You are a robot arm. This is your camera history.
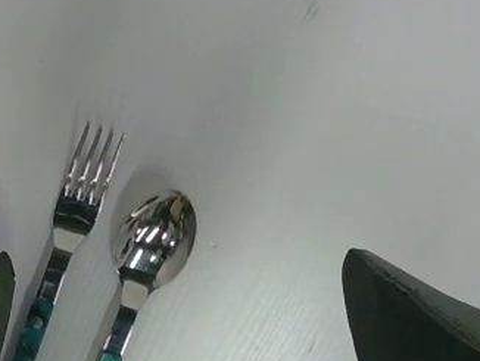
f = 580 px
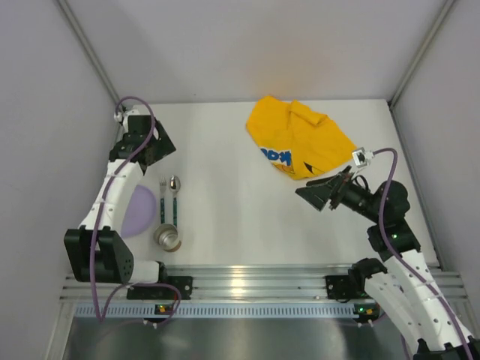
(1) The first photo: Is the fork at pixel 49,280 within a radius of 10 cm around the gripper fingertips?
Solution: no
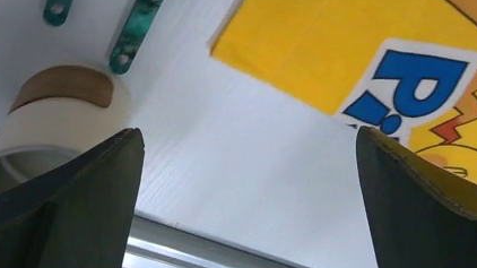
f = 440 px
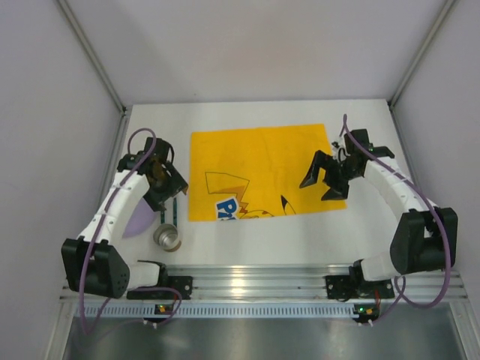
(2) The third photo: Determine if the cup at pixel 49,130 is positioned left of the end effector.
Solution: yes
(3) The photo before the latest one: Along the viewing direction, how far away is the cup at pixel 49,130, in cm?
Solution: 20.4
